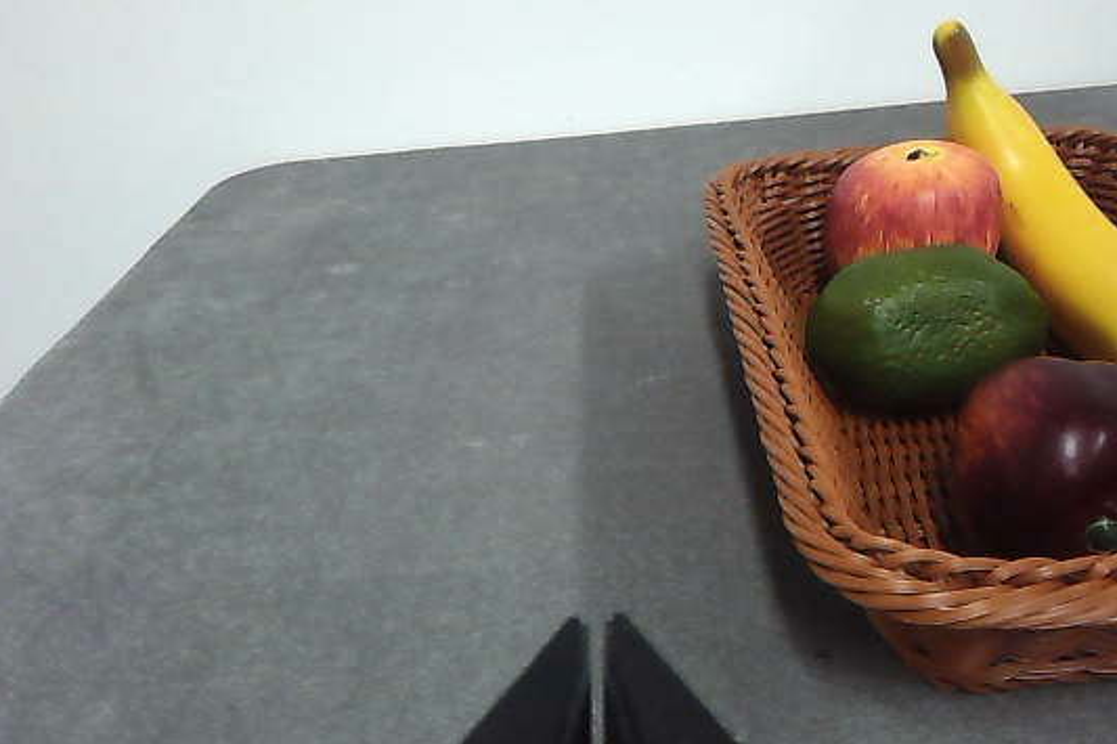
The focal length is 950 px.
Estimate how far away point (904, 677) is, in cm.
25.8
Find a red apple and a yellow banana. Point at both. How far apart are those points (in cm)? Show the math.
Red apple: at (912, 198), depth ≈ 36.1 cm
Yellow banana: at (1088, 248), depth ≈ 35.4 cm
Gap across the image ≈ 6.6 cm
Depth gap = 36.1 − 35.4 = 0.7 cm
Distance = √(gap across the image² + depth gap²) = √(6.6² + 0.7²) = 6.6 cm
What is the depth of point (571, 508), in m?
0.333
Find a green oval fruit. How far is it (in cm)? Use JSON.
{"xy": [927, 323], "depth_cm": 31.4}
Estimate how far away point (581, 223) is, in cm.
56.5
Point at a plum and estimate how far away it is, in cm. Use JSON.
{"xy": [1082, 457], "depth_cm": 24.6}
